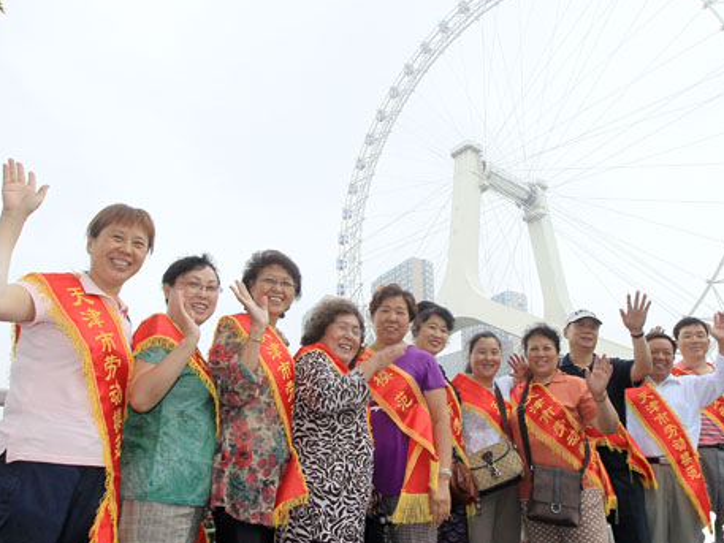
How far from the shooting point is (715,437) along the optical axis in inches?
128

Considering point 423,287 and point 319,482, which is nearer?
point 319,482

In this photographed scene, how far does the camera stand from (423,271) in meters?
29.0

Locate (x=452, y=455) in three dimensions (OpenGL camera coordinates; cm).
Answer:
(38, -77, -250)

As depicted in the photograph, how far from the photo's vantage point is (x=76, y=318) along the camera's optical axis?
1.75 m

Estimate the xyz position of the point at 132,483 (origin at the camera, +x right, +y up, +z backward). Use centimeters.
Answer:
(-65, -60, -174)

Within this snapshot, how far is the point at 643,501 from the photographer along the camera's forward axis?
2.82m

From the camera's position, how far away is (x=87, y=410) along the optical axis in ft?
5.52

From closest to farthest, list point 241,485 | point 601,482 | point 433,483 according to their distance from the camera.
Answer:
point 241,485, point 433,483, point 601,482

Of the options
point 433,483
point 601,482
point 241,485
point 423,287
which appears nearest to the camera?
point 241,485

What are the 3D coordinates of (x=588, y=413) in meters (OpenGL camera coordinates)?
(1.02, -0.64, -2.63)

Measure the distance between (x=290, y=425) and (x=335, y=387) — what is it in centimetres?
19

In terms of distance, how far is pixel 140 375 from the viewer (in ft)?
5.85

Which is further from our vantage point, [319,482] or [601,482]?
[601,482]

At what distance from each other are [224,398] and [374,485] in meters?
0.72

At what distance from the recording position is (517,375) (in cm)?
298

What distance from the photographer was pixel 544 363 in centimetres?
283

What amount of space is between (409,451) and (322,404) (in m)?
0.49

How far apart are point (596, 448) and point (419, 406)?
1.09 metres

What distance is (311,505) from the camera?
1.93m

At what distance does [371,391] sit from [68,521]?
1134 millimetres

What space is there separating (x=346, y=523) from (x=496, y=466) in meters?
0.98
